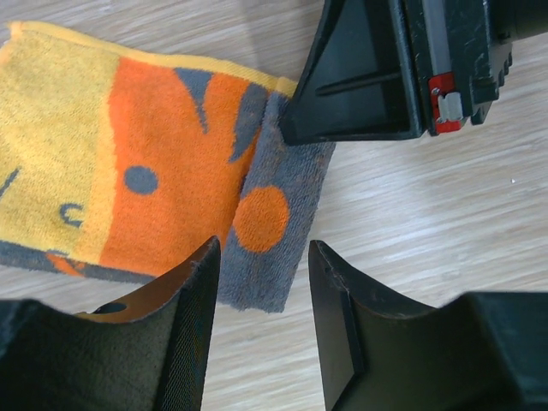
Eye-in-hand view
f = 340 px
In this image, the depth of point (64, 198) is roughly 20 centimeters.
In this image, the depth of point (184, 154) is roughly 20 centimeters.
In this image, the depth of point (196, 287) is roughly 10 centimeters.
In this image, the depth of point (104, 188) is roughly 20 centimeters.
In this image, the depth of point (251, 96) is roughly 19 centimeters.
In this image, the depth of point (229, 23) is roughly 20 centimeters.
